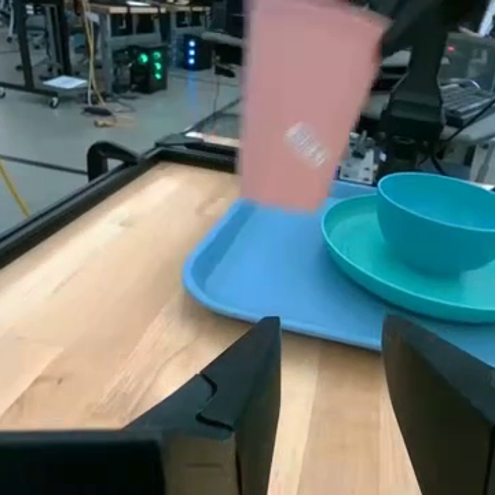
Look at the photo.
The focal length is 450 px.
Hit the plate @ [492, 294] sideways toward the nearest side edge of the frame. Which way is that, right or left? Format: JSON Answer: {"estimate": "right"}
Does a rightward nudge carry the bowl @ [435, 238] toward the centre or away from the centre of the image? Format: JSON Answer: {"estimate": "away from the centre"}
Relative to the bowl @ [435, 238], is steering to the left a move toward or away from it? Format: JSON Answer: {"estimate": "away from"}
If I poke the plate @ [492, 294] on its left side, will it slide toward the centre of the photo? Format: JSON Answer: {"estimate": "no"}
